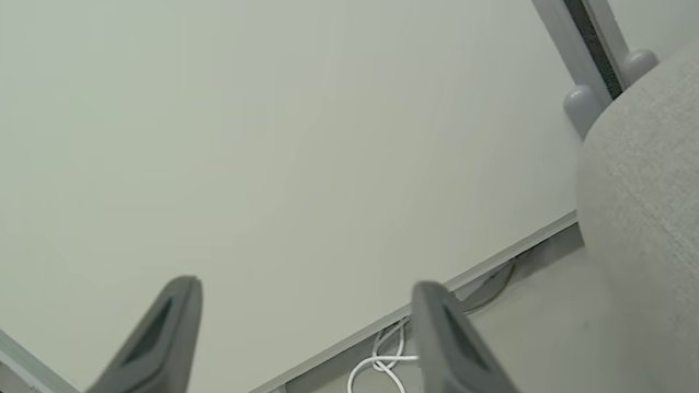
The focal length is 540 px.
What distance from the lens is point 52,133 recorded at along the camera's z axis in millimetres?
733

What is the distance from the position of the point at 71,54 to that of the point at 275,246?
1.241 feet

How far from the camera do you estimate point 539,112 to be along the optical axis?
74.2cm

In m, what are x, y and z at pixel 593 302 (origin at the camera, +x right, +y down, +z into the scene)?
(0.337, 0.148, 0.752)

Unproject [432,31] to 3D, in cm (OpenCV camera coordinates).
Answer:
(9.9, -19.9, 69.5)

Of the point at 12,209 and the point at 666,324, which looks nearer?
the point at 666,324

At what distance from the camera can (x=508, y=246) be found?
827 millimetres

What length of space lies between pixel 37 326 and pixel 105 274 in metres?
0.185

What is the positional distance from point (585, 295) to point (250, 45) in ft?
1.873

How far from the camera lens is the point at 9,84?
70.5 centimetres

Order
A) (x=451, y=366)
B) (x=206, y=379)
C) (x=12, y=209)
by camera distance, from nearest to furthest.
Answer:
(x=451, y=366), (x=12, y=209), (x=206, y=379)

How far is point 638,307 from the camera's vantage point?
35.5 centimetres

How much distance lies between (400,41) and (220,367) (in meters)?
0.614

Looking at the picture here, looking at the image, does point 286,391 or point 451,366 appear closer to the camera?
point 451,366

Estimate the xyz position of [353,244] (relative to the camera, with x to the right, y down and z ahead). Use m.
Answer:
(0.004, 0.075, 0.818)

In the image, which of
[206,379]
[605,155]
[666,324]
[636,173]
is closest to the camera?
[666,324]

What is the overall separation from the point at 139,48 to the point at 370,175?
0.345 meters

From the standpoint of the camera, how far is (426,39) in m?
0.699

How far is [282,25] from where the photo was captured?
68.6 centimetres

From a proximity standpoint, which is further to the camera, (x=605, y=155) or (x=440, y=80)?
(x=440, y=80)

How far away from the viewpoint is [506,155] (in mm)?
766

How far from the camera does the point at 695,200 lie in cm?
30.6

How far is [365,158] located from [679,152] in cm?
45.8
